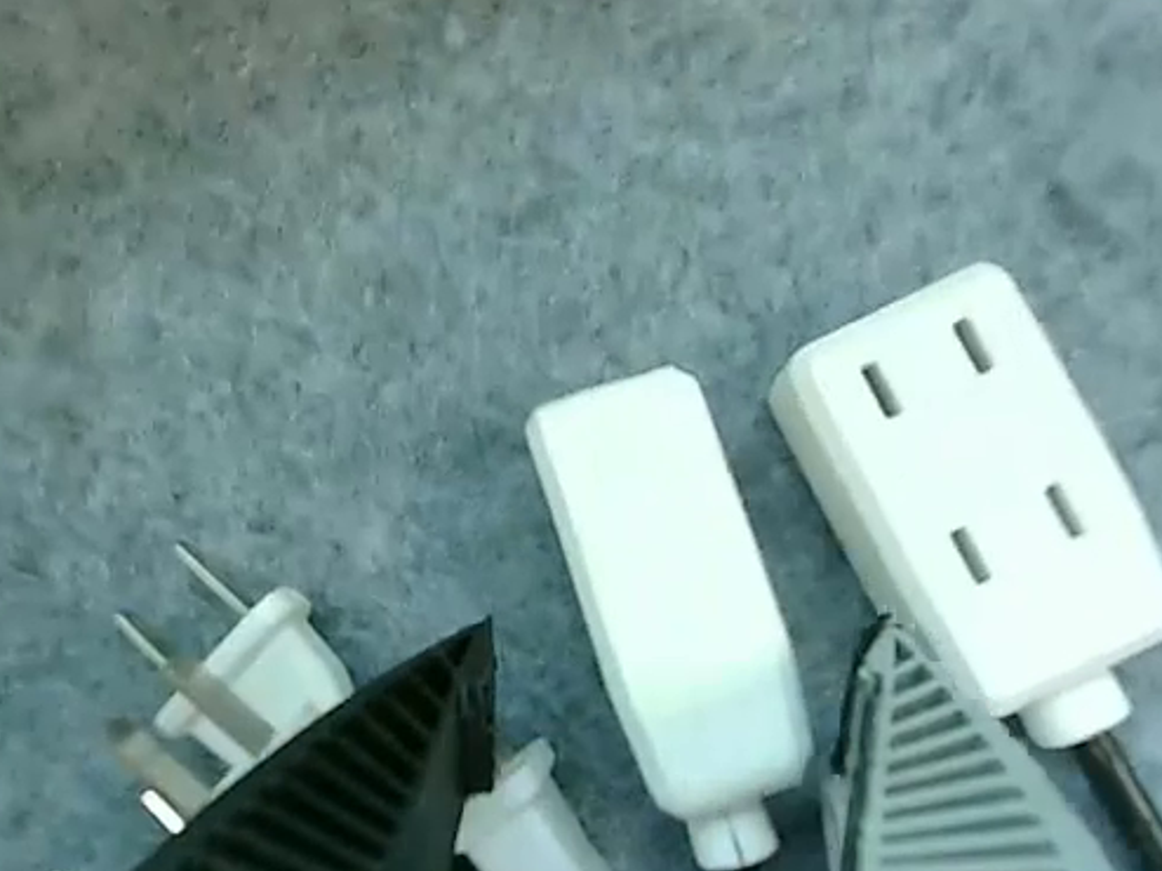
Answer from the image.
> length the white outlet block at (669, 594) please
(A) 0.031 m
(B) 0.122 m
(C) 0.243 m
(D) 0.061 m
D
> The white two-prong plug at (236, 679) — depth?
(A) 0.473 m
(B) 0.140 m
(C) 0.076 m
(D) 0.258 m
B
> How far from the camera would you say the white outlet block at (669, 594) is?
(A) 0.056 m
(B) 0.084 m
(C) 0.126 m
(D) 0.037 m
C
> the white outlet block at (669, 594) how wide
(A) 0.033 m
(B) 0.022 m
B
